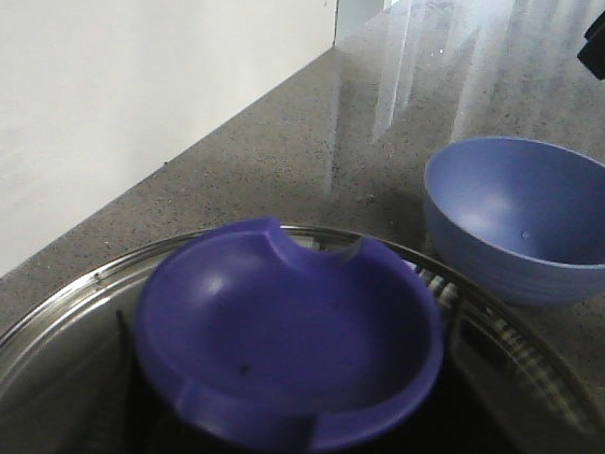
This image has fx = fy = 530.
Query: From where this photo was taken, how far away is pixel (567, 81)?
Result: 0.655 metres
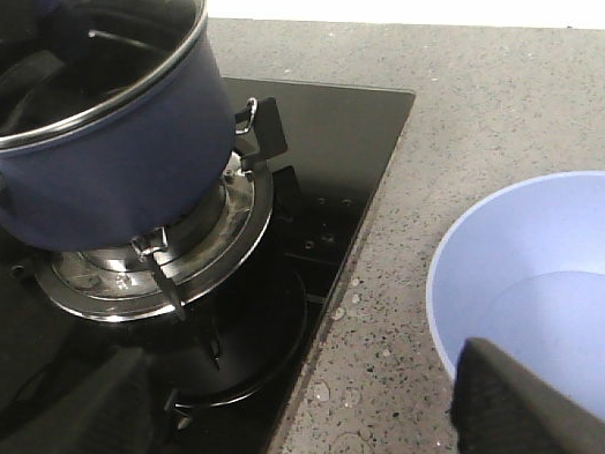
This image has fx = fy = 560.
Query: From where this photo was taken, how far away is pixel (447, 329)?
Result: 0.260 metres
